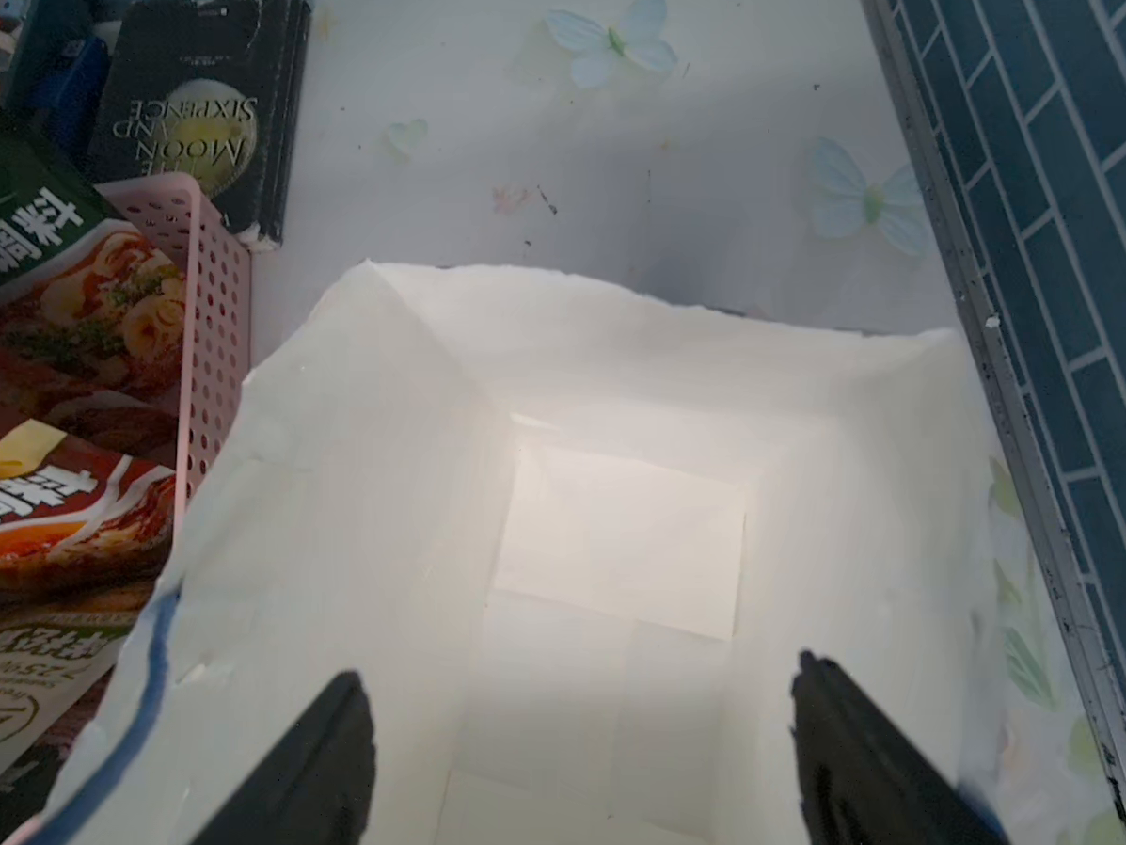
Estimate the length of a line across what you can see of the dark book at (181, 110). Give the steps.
Physical span ~ 16.4 cm
Opposite edges: (100, 100), (294, 126)
Span in pixels = sqrt((294 - 100)**2 + (126 - 100)**2) = 196 px
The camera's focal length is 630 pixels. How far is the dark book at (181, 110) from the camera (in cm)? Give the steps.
Depth = focal length * physical span / span in pixels = 630 * 16.4 / 196 = 52.7 cm
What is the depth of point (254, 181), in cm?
48.3
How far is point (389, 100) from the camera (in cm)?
53.1
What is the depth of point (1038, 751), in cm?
36.5
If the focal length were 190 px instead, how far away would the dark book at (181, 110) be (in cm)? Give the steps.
Depth = focal length * physical span / span in pixels = 190 * 16.4 / 196 = 15.9 cm
